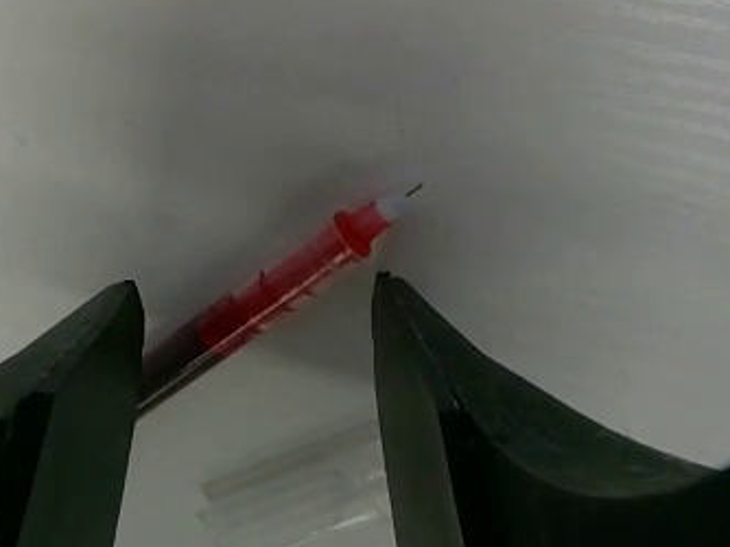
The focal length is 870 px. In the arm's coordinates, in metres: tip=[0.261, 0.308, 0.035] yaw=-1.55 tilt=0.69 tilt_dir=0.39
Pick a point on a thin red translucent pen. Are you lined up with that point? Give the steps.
Thin red translucent pen: pixel (241, 313)
Going straight down, the gripper lands at: (269, 285)
Error right in the image: about -0.006 m
Error up in the image: about -0.007 m
Image right, in the arm's axes = (cos(yaw), sin(yaw)) = (cos(-1.55), sin(-1.55)) = (0.021, -1.000)
Image up, in the arm's axes = (-sin(yaw), cos(yaw)) = (1.000, 0.021)
Move = error right * image right + error up * image up = -0.006 * (0.021, -1.000) + (-0.007) * (1.000, 0.021) = (-0.007, 0.006) m
Goal = tip + move = (0.261, 0.308) + (-0.007, 0.006) = (0.254, 0.314) m
Distance to move = sqrt((-0.007)^2 + 0.006^2) = 0.009 m
Lined up (within 0.02 m)? 0.009 < 0.02, so yes
